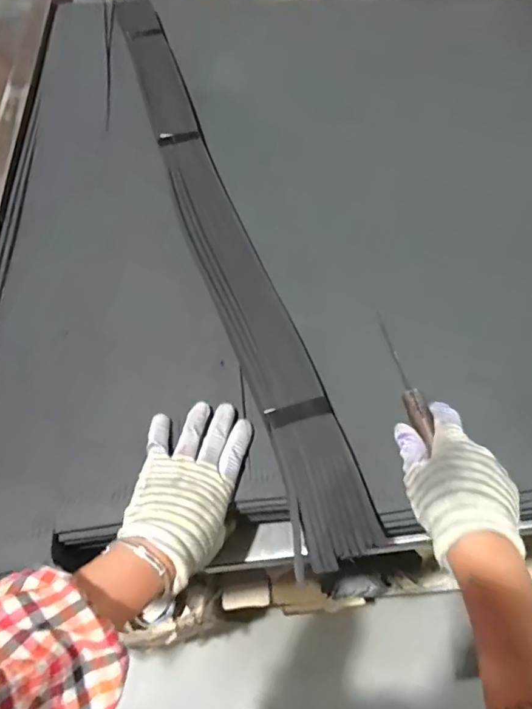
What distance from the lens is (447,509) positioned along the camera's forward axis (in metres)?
0.339

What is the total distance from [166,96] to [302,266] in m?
0.334

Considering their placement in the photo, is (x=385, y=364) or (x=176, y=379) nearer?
(x=176, y=379)

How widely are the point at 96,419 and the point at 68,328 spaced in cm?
11.1

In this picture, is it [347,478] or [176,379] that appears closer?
[347,478]

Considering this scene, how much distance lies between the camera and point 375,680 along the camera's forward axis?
1.026 m

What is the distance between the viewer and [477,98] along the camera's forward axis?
0.749m

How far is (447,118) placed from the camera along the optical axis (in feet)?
2.497

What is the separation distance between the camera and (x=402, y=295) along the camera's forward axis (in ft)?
2.631

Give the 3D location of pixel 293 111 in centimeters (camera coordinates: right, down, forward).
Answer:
(4.4, -39.3, 75.9)

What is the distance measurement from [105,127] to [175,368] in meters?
0.418

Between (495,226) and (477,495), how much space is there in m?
0.549

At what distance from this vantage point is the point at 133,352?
0.515 meters

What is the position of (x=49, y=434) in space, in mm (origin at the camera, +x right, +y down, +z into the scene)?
(-215, 80, 466)

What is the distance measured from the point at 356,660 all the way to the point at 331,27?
1.247 m

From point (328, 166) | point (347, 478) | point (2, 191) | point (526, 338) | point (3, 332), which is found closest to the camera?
point (347, 478)

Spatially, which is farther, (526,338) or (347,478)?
(526,338)

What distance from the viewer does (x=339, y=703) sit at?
1033 mm

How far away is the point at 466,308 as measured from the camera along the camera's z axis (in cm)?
76.5

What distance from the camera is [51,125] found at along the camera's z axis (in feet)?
2.253

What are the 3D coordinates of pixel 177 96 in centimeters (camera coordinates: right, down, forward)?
(-13.3, -38.9, 70.4)

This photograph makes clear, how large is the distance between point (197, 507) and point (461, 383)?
0.522 metres

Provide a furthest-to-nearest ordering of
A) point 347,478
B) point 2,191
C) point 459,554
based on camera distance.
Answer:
point 2,191, point 347,478, point 459,554
